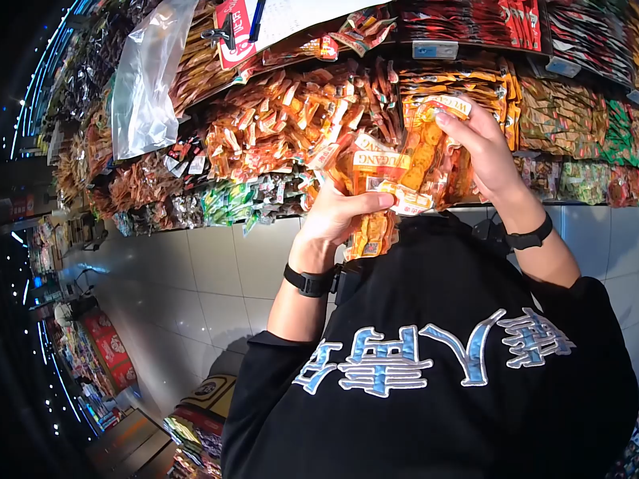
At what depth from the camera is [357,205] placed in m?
0.248

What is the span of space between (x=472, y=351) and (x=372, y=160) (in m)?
0.209

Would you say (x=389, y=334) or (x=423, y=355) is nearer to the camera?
(x=423, y=355)

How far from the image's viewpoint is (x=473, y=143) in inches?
7.99

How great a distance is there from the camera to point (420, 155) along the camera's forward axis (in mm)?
233

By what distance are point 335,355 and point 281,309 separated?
0.141m

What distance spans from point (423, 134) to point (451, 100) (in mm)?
58

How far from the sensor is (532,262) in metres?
0.238

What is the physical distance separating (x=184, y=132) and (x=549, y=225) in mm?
939

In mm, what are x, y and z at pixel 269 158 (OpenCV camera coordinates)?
(-140, -219, 636)

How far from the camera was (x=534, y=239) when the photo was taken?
0.696 feet

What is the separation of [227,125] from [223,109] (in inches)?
2.35

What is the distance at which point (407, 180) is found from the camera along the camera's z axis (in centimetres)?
23.6

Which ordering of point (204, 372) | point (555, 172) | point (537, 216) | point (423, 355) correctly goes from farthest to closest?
point (204, 372) → point (555, 172) → point (537, 216) → point (423, 355)

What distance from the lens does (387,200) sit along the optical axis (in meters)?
0.245

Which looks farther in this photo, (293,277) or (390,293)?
(293,277)

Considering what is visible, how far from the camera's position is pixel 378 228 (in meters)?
0.288

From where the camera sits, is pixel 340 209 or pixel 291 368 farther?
pixel 291 368

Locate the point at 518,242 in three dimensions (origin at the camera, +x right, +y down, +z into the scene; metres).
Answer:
(0.251, 0.005, 0.238)

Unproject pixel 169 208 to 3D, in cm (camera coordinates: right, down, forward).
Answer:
(-83.3, -16.4, 116.0)

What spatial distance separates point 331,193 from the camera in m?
0.268

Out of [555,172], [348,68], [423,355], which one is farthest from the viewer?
[555,172]

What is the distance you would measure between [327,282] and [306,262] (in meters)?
0.042
